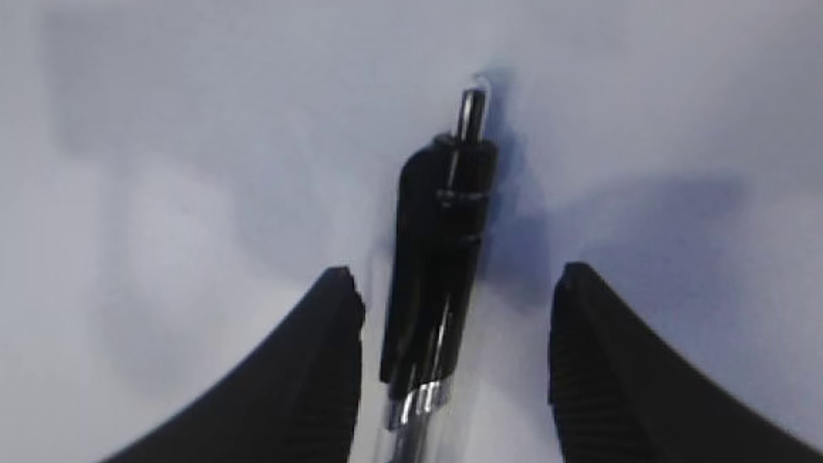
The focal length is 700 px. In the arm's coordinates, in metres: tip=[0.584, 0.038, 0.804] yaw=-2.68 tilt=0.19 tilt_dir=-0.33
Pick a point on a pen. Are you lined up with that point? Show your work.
Pen: at (447, 179)
Where the gripper would land: (451, 284)
Error right in the image ~ -0.001 m
Error up in the image ~ 0.020 m
Image right, in the arm's axes = (cos(yaw), sin(yaw)) = (cos(-2.68), sin(-2.68)) = (-0.895, -0.445)
Image up, in the arm's axes = (-sin(yaw), cos(yaw)) = (0.445, -0.895)
Move = error right * image right + error up * image up = -0.001 * (-0.895, -0.445) + 0.020 * (0.445, -0.895) = (0.010, -0.017) m
Goal = tip + move = (0.584, 0.038) + (0.010, -0.017) = (0.594, 0.021) m
Distance to move = sqrt(0.010**2 + (-0.017)**2) = 0.01972 m
Lined up (within 0.02 m)? 0.01972 < 0.02, so yes
